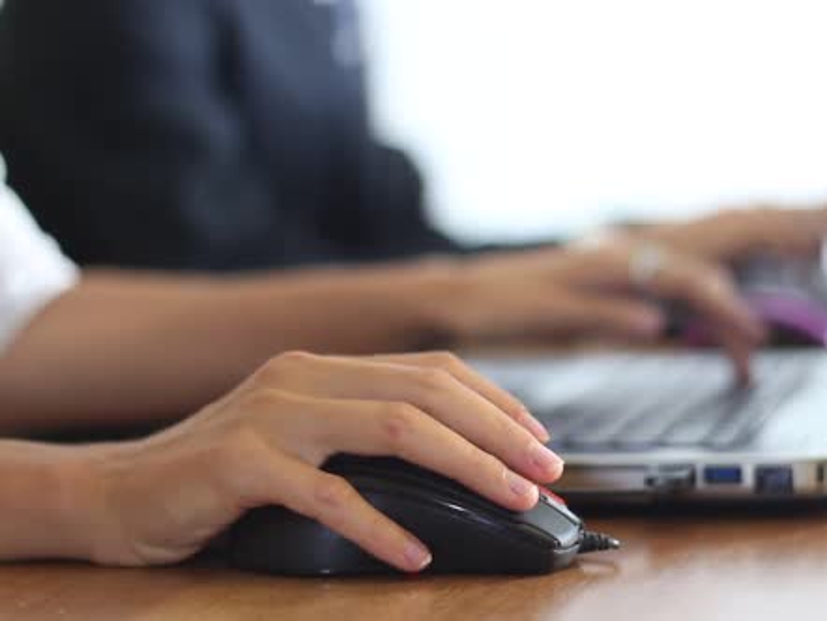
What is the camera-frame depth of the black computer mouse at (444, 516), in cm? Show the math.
Edges: (224, 537), (618, 540)
Real size parallel to the image plane: about 11.7 cm
Size in the image = sqrt((618 - 224)^2 + (540 - 537)^2) = 394 px
Focal length: about 2530 px
Depth = focal length * real size / size in the image = 2530 * 11.7 / 394 = 75.1 cm
